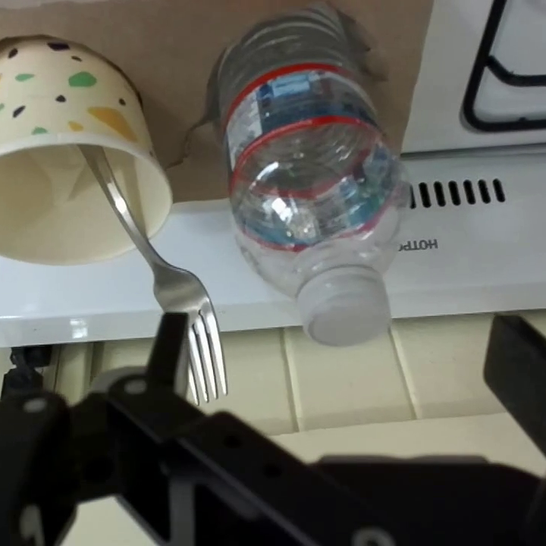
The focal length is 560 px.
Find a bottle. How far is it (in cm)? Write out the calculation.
Location: (319, 183)
Edges: (232, 211), (392, 153)
Size in the image = √((392 - 232)² + (211 - 153)²) = 170 px
True size ≈ 5.8 cm
Depth = focal length · true size / size in the image = 560 · 5.8 / 170 = 19.1 cm
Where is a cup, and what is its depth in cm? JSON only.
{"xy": [53, 103], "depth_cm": 20.6}
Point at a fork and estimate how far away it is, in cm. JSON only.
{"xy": [181, 294], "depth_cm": 25.8}
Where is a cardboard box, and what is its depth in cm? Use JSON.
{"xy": [161, 36], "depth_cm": 22.6}
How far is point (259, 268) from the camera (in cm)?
19.8
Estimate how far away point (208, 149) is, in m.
0.27
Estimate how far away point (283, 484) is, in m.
0.08
